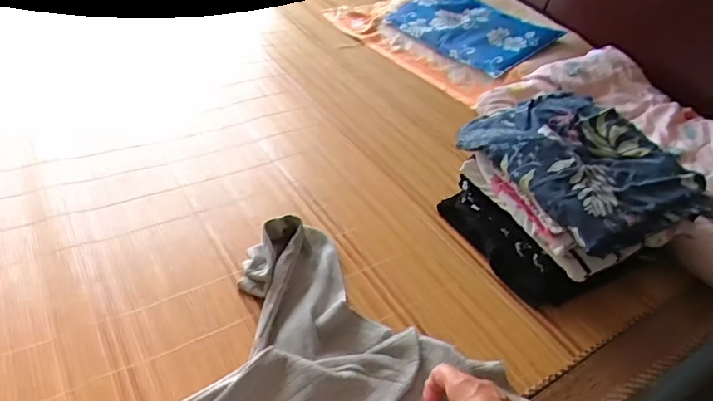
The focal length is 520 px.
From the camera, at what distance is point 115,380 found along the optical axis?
0.555 m

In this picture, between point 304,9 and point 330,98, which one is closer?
point 330,98

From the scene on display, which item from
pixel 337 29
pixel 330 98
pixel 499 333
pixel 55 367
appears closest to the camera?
pixel 55 367

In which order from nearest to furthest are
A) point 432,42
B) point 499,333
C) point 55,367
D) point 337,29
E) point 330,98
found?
point 55,367
point 499,333
point 330,98
point 432,42
point 337,29

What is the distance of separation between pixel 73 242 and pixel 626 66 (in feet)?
3.222

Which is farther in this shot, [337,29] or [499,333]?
[337,29]

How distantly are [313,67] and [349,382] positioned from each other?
0.765m

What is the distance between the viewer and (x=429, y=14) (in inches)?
49.44

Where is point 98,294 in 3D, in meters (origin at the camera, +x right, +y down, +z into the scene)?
(-0.308, 0.112, 0.637)

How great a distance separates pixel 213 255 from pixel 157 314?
10.8cm

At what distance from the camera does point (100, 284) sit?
649mm

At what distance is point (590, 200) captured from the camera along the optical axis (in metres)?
0.591

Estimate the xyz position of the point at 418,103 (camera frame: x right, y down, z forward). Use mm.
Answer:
(124, -196, 1044)

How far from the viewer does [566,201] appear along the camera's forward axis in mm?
589

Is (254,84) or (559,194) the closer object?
(559,194)

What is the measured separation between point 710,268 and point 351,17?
0.999 m

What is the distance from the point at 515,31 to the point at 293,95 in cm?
49.2

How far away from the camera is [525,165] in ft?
2.070

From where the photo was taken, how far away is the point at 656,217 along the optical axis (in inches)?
23.14

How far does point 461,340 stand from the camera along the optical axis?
2.124 feet

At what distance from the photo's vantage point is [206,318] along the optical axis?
62.7cm

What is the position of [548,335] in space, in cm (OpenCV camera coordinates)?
(23.2, 16.4, 63.4)

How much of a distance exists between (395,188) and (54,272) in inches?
18.76
